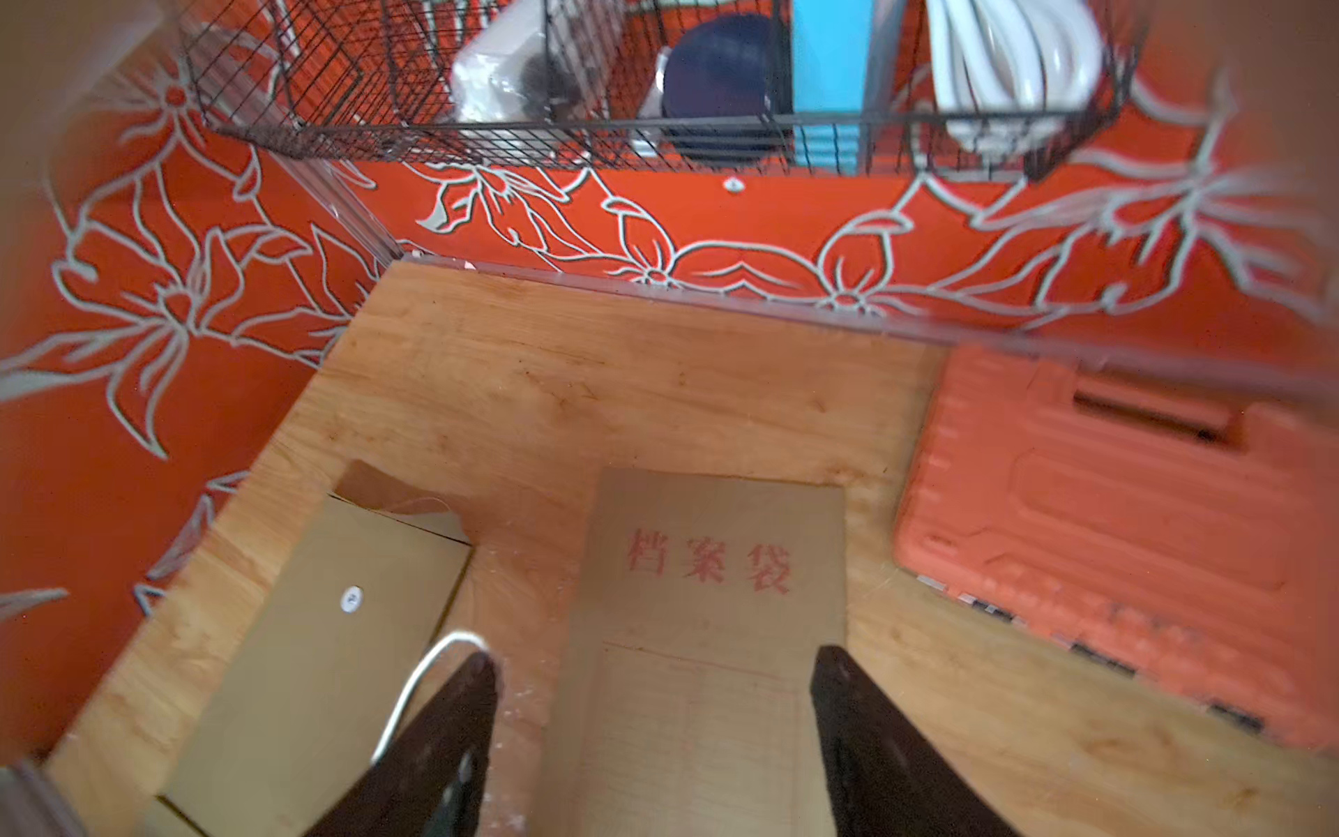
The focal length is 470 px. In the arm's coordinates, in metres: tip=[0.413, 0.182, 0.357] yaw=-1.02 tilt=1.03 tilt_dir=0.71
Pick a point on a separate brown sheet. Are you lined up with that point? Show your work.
Separate brown sheet: at (681, 739)
Where the gripper would land, going straight down: (764, 706)
Offset right in the picture ≈ -0.069 m
Offset up in the picture ≈ -0.022 m
Picture right, in the arm's axes = (cos(yaw), sin(yaw)) = (cos(-1.02), sin(-1.02)) = (0.523, -0.852)
Picture up, in the arm's axes = (-sin(yaw), cos(yaw)) = (0.852, 0.523)
Move = offset right * picture right + offset up * picture up = -0.069 * (0.523, -0.852) + (-0.022) * (0.852, 0.523) = (-0.055, 0.047) m
New position = tip + move = (0.413, 0.182) + (-0.055, 0.047) = (0.358, 0.229) m
Distance to move = sqrt((-0.055)^2 + 0.047^2) = 0.072 m
Lined up (within 0.02 m)? 0.072 >= 0.02, so no
